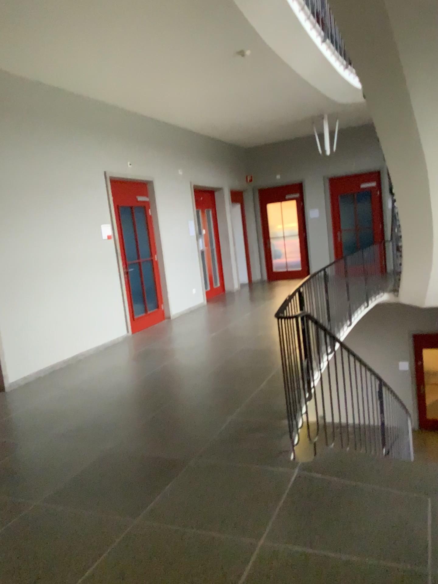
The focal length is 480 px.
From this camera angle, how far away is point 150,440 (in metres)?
3.46

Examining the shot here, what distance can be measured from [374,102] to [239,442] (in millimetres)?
2997

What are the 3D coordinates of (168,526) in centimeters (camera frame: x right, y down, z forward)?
(-24, 120, 238)

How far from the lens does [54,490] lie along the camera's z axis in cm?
287

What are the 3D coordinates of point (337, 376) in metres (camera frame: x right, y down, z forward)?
(0.89, 0.67, 3.56)

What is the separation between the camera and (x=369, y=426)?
13.4 feet

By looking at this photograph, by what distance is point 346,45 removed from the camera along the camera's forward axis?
141 inches

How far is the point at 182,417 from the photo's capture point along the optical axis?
3836 mm

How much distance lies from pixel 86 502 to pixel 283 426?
1462mm

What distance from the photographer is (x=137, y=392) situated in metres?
4.56

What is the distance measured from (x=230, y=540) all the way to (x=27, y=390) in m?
3.44

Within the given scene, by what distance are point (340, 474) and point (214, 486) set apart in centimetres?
72

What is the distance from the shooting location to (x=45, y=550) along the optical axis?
2312 millimetres

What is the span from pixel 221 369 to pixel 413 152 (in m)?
2.78

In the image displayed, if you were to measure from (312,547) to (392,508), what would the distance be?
0.50 m

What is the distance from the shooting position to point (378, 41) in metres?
3.44

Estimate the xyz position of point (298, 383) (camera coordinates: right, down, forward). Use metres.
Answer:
(0.61, 0.73, 3.61)

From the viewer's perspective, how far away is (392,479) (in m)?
2.61
